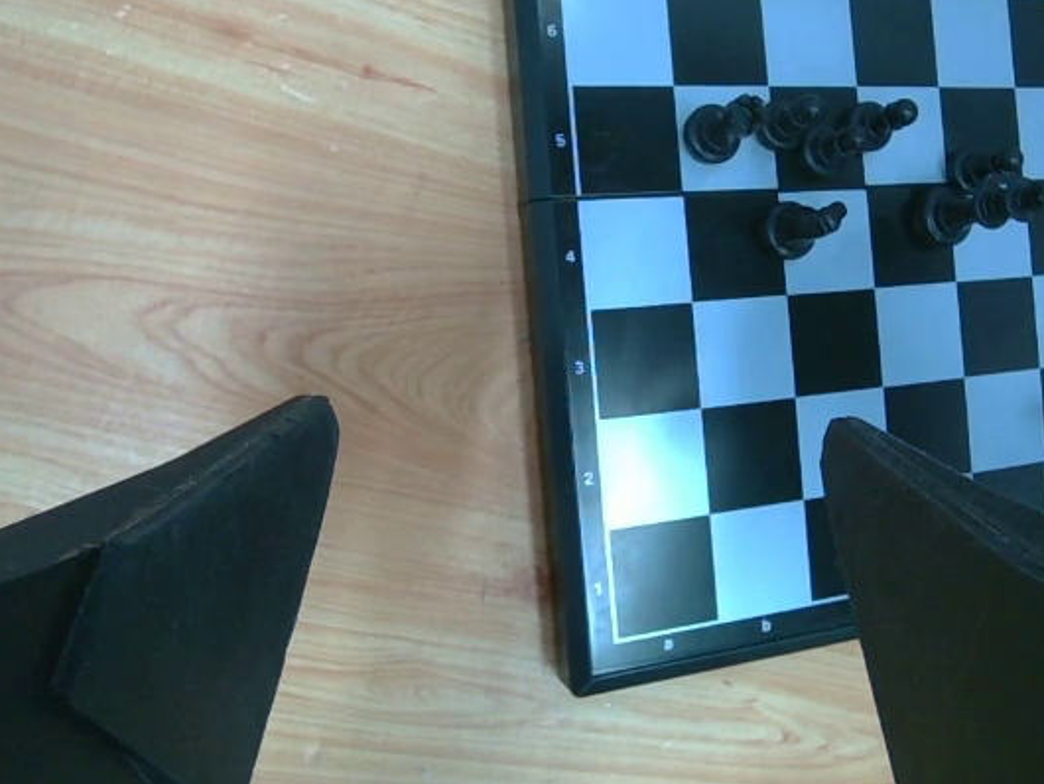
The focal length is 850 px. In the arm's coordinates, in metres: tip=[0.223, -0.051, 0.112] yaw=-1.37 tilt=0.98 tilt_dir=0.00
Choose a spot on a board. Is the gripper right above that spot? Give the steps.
Board: at (712, 347)
Where the gripper would land: (476, 409)
Gap right in the image ≈ 0.067 m
Gap up in the image ≈ 0.020 m
Image right, in the arm's axes = (cos(yaw), sin(yaw)) = (cos(-1.37), sin(-1.37)) = (0.199, -0.980)
Image up, in the arm's axes = (-sin(yaw), cos(yaw)) = (0.980, 0.199)
Move = gap right × image right + gap up × image up = 0.067 × (0.199, -0.980) + 0.020 × (0.980, 0.199) = (0.033, -0.062) m
Goal = tip + move = (0.223, -0.051) + (0.033, -0.062) = (0.256, -0.113) m
Length of the move = √(0.033² + (-0.062)²) = 0.070 m
Lined up (within 0.02 m)? 0.070 ≥ 0.02, so no
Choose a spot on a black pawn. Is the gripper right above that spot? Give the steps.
Black pawn: at (798, 223)
Where the gripper would land: (476, 409)
Gap right in the image ≈ 0.088 m
Gap up in the image ≈ 0.057 m
Image right, in the arm's axes = (cos(yaw), sin(yaw)) = (cos(-1.37), sin(-1.37)) = (0.199, -0.980)
Image up, in the arm's axes = (-sin(yaw), cos(yaw)) = (0.980, 0.199)
Move = gap right × image right + gap up × image up = 0.088 × (0.199, -0.980) + 0.057 × (0.980, 0.199) = (0.073, -0.075) m
Goal = tip + move = (0.223, -0.051) + (0.073, -0.075) = (0.296, -0.126) m
Length of the move = √(0.073² + (-0.075)²) = 0.105 m
Lined up (within 0.02 m)? 0.105 ≥ 0.02, so no
